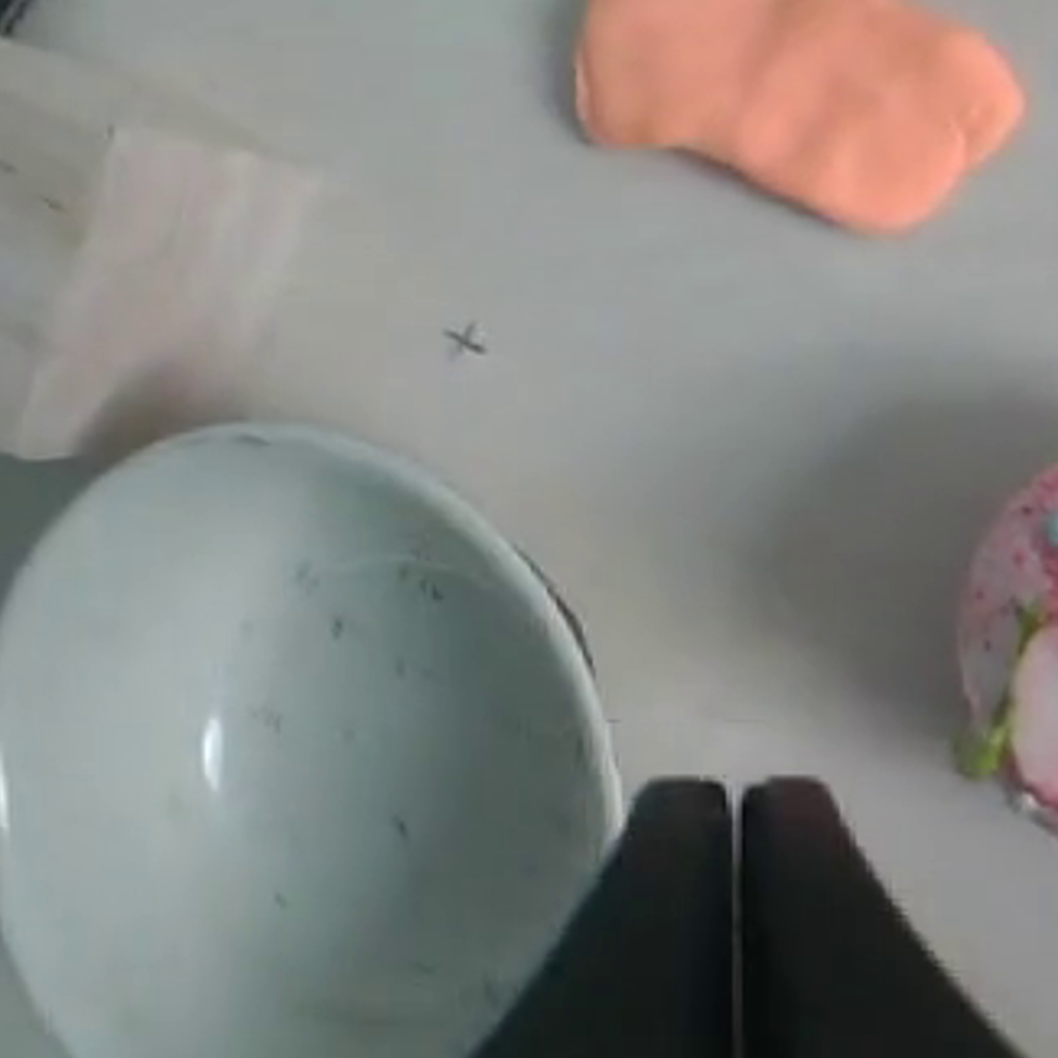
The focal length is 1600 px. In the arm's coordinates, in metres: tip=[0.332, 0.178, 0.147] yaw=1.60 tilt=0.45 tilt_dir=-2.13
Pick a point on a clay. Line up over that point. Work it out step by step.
Clay: pixel (799, 73)
Where the gripper would land: (1035, 594)
Offset right in the image ≈ -0.051 m
Offset up in the image ≈ 0.082 m
Image right, in the arm's axes = (cos(yaw), sin(yaw)) = (cos(1.60), sin(1.60)) = (-0.029, 1.000)
Image up, in the arm's axes = (-sin(yaw), cos(yaw)) = (-1.000, -0.029)
Move = offset right × image right + offset up × image up = -0.051 × (-0.029, 1.000) + 0.082 × (-1.000, -0.029) = (-0.081, -0.053) m
Goal = tip + move = (0.332, 0.178) + (-0.081, -0.053) = (0.251, 0.125) m
Length of the move = √((-0.081)² + (-0.053)²) = 0.097 m
Lined up before the move (within 0.02 m)? 0.097 ≥ 0.02, so no
